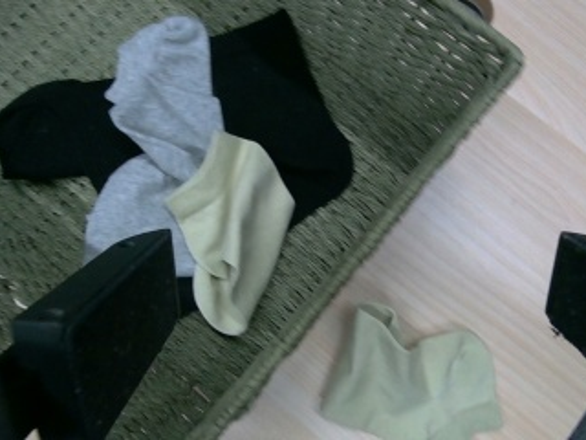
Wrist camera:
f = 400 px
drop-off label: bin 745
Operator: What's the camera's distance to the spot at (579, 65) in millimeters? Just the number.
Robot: 296
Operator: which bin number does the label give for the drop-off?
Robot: The label gives bin 745.
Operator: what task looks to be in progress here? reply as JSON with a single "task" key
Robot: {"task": "moving socks into or out of a woven basket"}
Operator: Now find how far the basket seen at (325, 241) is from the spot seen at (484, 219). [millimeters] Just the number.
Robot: 120
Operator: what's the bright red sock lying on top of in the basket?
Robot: No red sock there; the top one is pale yellow-green.
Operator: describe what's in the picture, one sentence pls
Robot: A gripper's dark jaws frame a green woven basket holding black, grey and pale yellow-green socks, with a pale green sock lying outside it on a light wood-grain surface.
